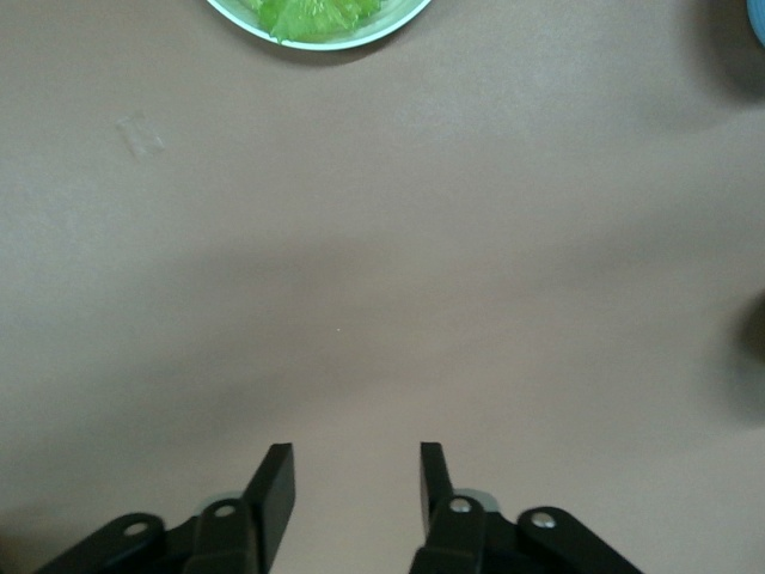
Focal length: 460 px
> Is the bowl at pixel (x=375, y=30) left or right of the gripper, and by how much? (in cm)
Right 0.3 cm
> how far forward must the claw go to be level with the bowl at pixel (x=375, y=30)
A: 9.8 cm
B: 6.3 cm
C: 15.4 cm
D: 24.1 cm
C: 15.4 cm
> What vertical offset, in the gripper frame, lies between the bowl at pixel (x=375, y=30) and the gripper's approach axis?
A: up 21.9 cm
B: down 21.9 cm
A: up 21.9 cm
